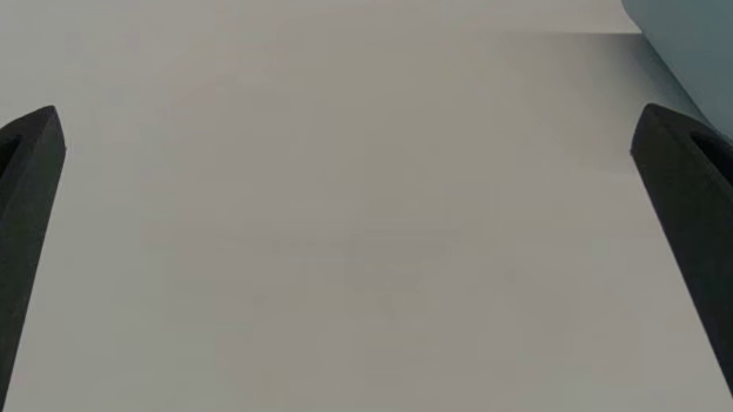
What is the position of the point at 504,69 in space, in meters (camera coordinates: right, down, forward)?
(0.064, -0.064, 0.359)

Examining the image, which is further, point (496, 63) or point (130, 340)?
point (496, 63)

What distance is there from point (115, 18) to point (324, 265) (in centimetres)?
19.0

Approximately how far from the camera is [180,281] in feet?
0.80

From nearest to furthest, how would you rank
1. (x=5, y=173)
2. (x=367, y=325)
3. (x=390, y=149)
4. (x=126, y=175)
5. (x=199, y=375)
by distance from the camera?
(x=5, y=173)
(x=199, y=375)
(x=367, y=325)
(x=126, y=175)
(x=390, y=149)

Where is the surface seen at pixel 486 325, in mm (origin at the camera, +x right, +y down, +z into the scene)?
(37, 37, 245)

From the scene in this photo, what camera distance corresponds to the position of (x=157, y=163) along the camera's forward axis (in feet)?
0.93

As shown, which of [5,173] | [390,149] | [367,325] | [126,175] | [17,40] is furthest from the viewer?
[17,40]

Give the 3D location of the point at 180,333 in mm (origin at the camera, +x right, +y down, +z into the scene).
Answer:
(-57, 39, 228)

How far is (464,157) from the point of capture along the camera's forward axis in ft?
1.01

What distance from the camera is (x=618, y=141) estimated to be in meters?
0.33

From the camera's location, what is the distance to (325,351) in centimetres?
23.0

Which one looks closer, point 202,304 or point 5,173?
point 5,173

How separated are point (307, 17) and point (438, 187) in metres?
0.14

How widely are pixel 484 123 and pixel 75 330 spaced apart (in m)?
0.18

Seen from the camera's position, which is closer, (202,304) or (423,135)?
(202,304)

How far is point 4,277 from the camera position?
90 mm

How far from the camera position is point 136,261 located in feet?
0.81

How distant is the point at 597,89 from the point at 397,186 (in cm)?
12.2

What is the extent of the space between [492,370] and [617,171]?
0.12m

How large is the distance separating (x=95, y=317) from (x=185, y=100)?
11.9 centimetres

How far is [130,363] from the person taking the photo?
0.717 ft

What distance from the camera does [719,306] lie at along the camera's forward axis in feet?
0.33
